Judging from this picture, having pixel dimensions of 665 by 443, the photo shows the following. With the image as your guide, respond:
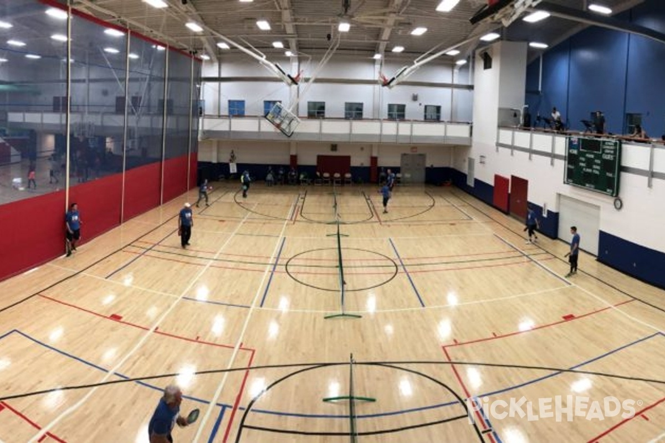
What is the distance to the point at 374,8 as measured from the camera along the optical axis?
2689 centimetres

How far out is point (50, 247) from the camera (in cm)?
1641

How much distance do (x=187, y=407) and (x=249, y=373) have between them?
144 cm

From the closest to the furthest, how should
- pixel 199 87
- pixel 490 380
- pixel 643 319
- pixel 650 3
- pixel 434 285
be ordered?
pixel 490 380, pixel 643 319, pixel 434 285, pixel 650 3, pixel 199 87

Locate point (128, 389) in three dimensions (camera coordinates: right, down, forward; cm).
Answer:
(-354, 292, 881)

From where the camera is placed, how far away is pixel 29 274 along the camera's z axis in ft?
49.5

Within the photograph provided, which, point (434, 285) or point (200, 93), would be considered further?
point (200, 93)

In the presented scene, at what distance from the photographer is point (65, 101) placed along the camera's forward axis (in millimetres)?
16719

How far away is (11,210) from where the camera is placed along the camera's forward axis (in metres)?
14.6

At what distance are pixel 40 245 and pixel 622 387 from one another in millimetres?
16018

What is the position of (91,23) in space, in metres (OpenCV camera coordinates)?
(-8.66, -7.11, 18.23)

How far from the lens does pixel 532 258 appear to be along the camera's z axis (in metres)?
18.4

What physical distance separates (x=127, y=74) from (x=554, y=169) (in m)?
18.4

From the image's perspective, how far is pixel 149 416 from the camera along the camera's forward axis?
8.05m

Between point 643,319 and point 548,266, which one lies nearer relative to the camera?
point 643,319

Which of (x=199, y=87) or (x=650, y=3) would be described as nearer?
(x=650, y=3)

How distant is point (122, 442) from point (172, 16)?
2354 cm

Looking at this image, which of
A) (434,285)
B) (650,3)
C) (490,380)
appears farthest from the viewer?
(650,3)

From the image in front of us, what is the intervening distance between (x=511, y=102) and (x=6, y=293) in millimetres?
24492

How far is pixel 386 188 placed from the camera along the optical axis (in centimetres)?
2572

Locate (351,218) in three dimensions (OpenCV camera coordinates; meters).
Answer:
(0.91, -0.15, 24.89)

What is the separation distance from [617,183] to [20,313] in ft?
59.0

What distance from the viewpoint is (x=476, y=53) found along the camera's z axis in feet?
101
